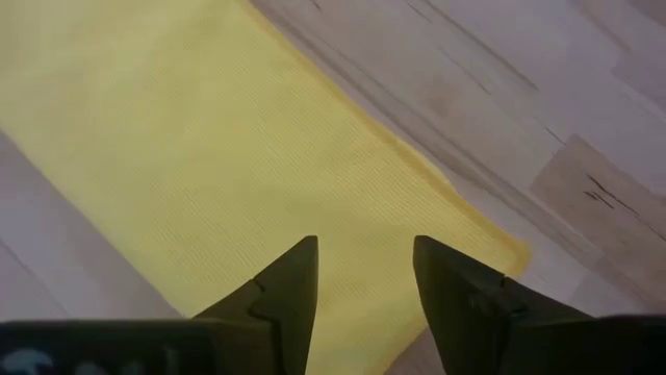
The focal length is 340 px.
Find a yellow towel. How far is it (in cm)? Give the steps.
Pixel: (213, 154)
Endpoints: (140, 272), (317, 71)
Size in pixels = sqrt((317 - 140)^2 + (272 - 71)^2) = 268 px
Real size ≈ 15.4 cm
Depth = focal length * real size / size in pixels = 340 * 15.4 / 268 = 19.5 cm
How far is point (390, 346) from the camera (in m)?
0.18
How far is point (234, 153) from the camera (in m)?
0.20
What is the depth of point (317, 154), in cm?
19.5
